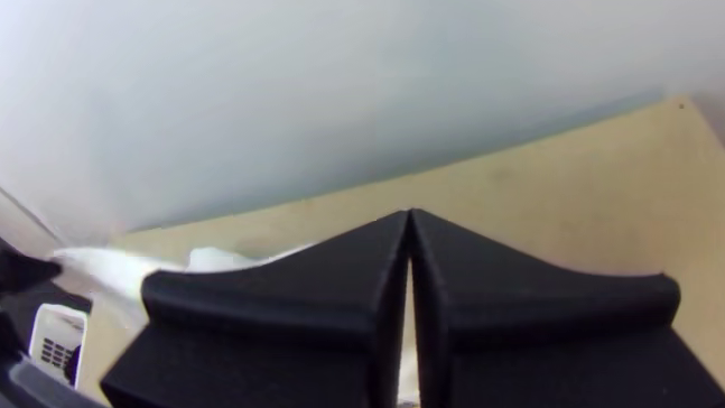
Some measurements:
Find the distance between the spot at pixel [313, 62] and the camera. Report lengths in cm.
45.6 cm

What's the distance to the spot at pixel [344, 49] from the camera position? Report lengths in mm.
440 mm

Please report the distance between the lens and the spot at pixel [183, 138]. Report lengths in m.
0.571 m

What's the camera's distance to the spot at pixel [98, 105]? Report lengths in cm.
51.8 cm

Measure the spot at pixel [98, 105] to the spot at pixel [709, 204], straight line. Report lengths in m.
0.889 m

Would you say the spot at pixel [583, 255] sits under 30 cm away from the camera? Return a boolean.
false

